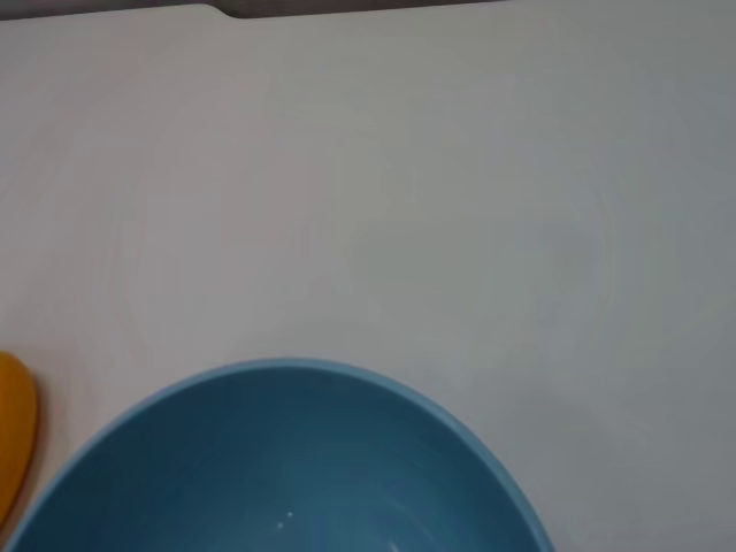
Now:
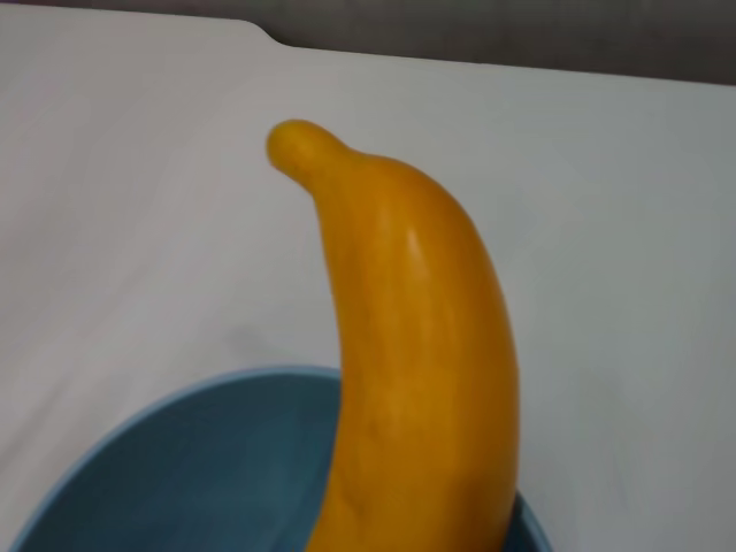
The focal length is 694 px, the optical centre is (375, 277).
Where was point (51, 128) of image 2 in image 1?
[17, 126]
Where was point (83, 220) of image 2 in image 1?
[47, 200]
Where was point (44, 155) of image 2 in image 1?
[10, 150]
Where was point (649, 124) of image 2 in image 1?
[582, 38]
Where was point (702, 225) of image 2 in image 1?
[637, 119]
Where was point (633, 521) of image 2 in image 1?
[582, 389]
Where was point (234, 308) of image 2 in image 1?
[192, 257]
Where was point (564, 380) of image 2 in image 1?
[510, 274]
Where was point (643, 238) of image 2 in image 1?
[581, 138]
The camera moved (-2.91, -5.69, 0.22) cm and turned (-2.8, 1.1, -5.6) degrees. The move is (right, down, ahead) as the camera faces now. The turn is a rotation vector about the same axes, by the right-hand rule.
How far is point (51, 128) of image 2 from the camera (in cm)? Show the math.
In image 1: (17, 126)
Lens distortion: small
With the camera's turn undone = (17, 126) rotated by (2.8, -1.1, 5.6) degrees = (14, 53)
Shift in y = 53 − 128 = -75 px
Pixels from centre = 53 − 277 = -224 px
Depth = (focal length × move down − pixels from centre × move ahead) ÷ shift = (694 × (-5.69) − (-224) × 0.22) ÷ (-75) = (-3948.86 − (-49.28)) ÷ (-75) = -3899.58 ÷ (-75) = 52.0 cm
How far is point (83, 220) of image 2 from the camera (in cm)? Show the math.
In image 1: (47, 200)
Lens distortion: small
With the camera's turn undone = (47, 200) rotated by (2.8, -1.1, 5.6) degrees = (39, 132)
Shift in y = 132 − 220 = -88 px
Pixels from centre = 132 − 277 = -145 px
Depth = (focal length × move down − pixels from centre × move ahead) ÷ shift = (694 × (-5.69) − (-145) × 0.22) ÷ (-88) = (-3948.86 − (-31.9)) ÷ (-88) = -3916.96 ÷ (-88) = 44.5 cm
